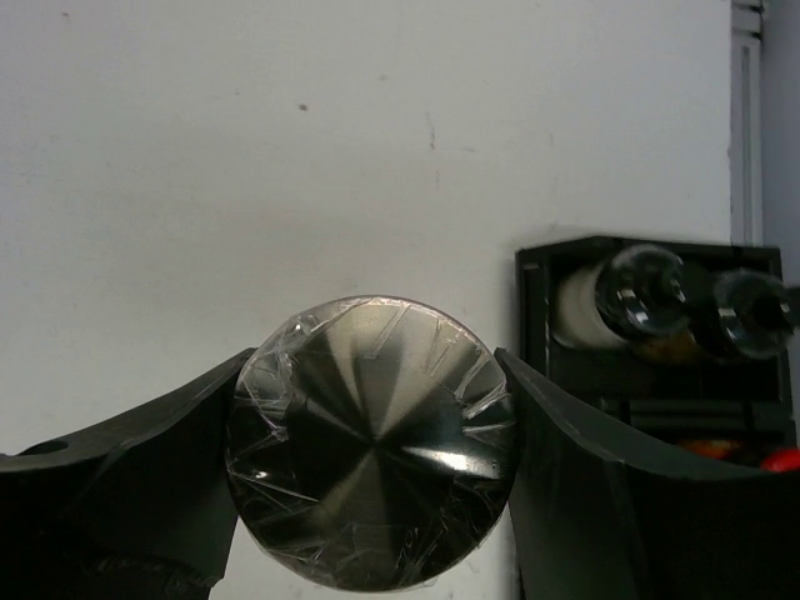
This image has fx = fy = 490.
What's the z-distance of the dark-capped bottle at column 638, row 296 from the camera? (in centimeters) Roughly 29.2 centimeters from the viewpoint.
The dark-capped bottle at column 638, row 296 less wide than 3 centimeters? No
